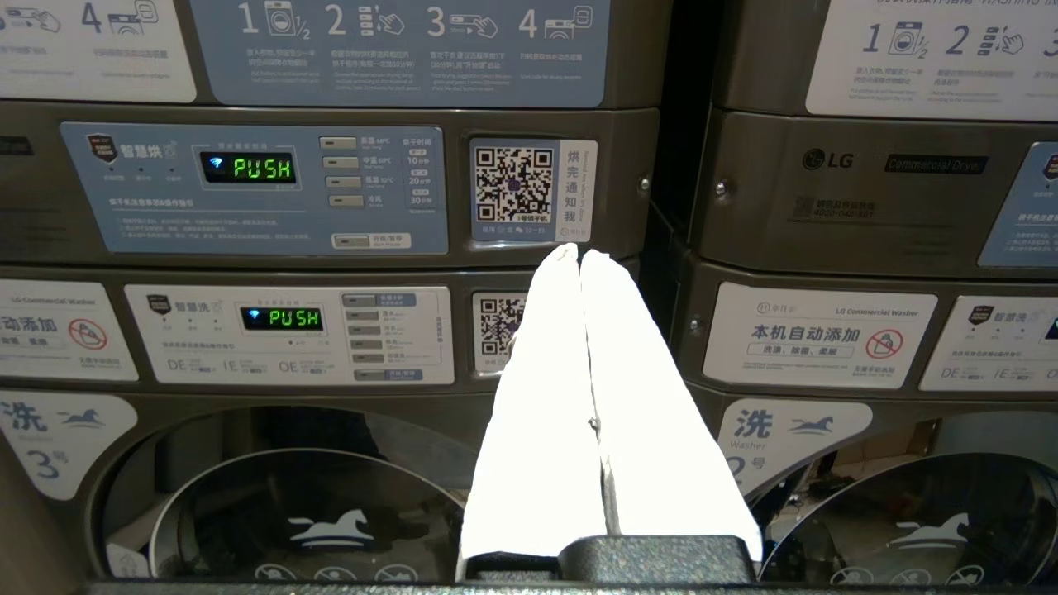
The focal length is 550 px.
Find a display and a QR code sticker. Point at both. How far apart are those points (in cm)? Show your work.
Display: pixel (229, 168), depth ≈ 41.6 cm
QR code sticker: pixel (512, 168), depth ≈ 43.3 cm
Difference in the image plane ≈ 21.7 cm
Depth difference = 43.3 − 41.6 = 1.7 cm
Straight-line distance = √(difference in the image plane² + depth difference²) = √(21.7² + 1.7²) = 21.8 cm
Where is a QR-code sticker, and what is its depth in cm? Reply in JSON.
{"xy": [498, 307], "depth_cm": 49.2}
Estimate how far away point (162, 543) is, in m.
0.647
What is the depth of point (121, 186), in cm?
42.5
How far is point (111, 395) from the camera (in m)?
0.534
